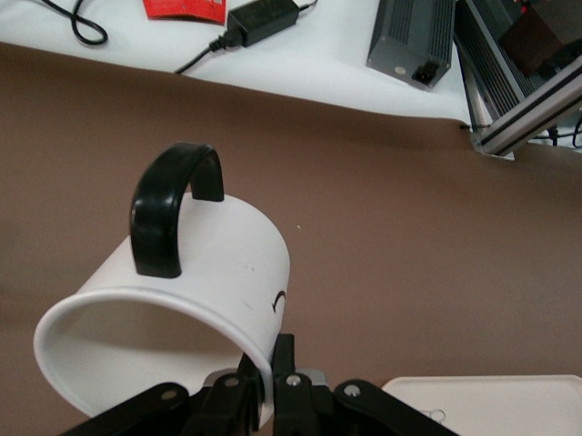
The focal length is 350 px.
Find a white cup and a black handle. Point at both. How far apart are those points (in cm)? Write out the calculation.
White cup: pixel (134, 331), depth ≈ 17.1 cm
Black handle: pixel (186, 163), depth ≈ 11.5 cm
Difference in the image plane ≈ 8.4 cm
Depth difference = 17.1 - 11.5 = 5.6 cm
Total distance = sqrt(difference in the image plane^2 + depth difference^2) = sqrt(8.4^2 + 5.6^2) = 10.1 cm
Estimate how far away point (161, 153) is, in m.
0.117
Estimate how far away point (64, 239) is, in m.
0.356
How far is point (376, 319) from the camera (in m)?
0.415
